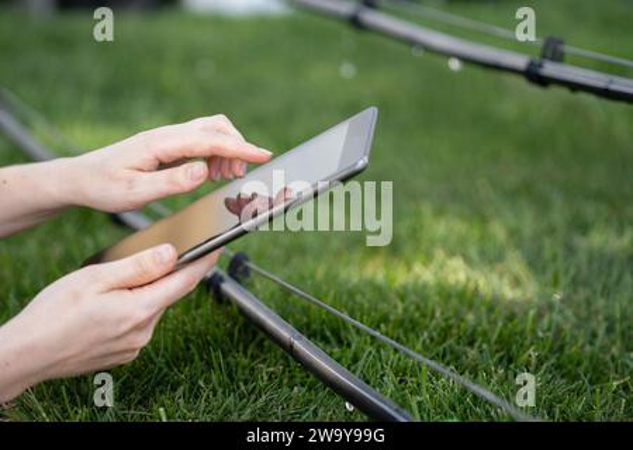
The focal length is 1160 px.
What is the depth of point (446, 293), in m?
1.138
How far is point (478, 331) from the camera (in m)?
1.056
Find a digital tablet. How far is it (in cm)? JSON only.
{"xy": [256, 194], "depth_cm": 88.4}
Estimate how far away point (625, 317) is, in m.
1.110
